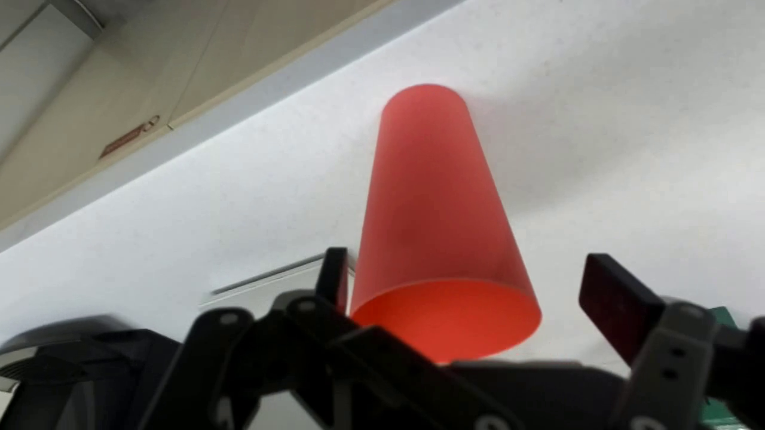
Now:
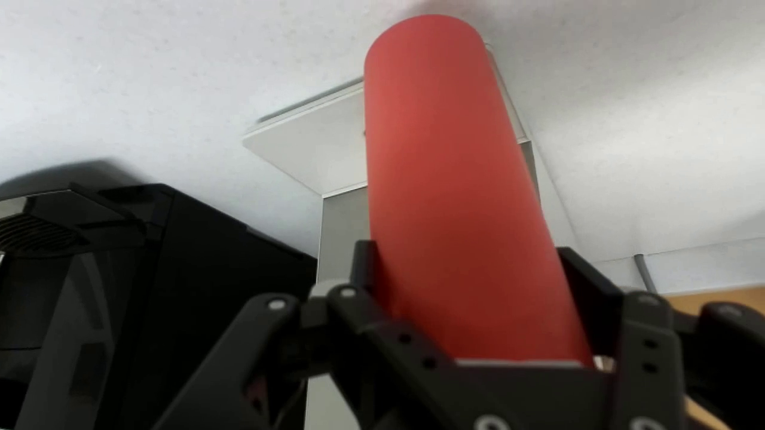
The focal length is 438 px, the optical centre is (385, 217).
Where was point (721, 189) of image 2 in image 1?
[554, 326]
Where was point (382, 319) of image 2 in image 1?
on the gripper
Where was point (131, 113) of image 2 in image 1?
[128, 289]
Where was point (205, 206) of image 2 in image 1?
[178, 342]
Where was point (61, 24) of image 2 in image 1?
[91, 249]
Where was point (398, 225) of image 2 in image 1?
hidden
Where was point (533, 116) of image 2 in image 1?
hidden
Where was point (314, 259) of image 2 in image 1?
hidden
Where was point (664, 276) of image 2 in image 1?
hidden
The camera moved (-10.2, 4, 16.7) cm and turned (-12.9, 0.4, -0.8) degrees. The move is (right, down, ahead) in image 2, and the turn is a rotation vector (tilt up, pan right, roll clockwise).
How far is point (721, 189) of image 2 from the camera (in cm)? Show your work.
Same point in image 1: (554, 326)
Lens distortion: small
Corrected for the turn = (554, 326) rotated by (12.9, -0.4, 0.8) degrees = (545, 227)
Shift in x = 545 - 721 = -176 px
Pixels from centre = 545 - 385 = 160 px
Depth = (focal length * move right - pixels from centre * move ahead) / shift = (438 * (-10.2) - 160 * 16.7) / (-176) = (-4467.6 - 2672) / (-176) = -7139.6 / (-176) = 40.6 cm
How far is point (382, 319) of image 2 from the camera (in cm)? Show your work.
Same point in image 1: it moves with the camera, so can't triangulate
Depth: about 10.7 cm
